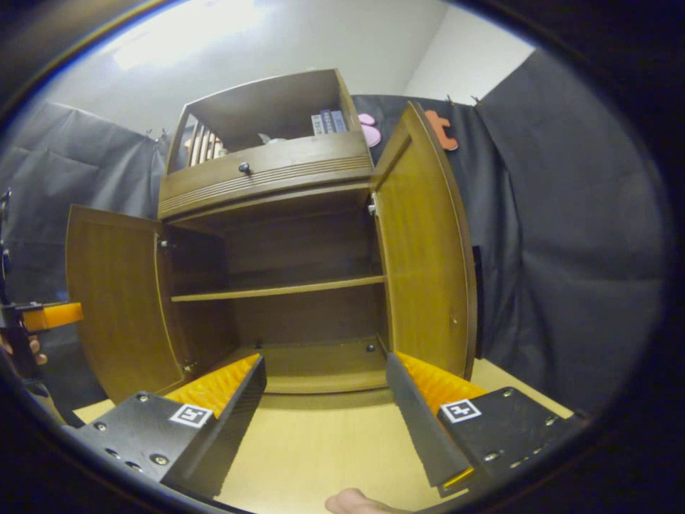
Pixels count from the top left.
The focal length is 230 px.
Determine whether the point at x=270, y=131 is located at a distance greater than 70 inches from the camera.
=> Nope
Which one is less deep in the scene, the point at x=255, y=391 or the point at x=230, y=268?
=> The point at x=255, y=391
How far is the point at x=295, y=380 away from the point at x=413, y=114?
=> 25.2 inches
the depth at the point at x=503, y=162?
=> 30.6 inches
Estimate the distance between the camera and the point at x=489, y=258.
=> 30.5 inches
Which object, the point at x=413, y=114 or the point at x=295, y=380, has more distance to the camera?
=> The point at x=295, y=380
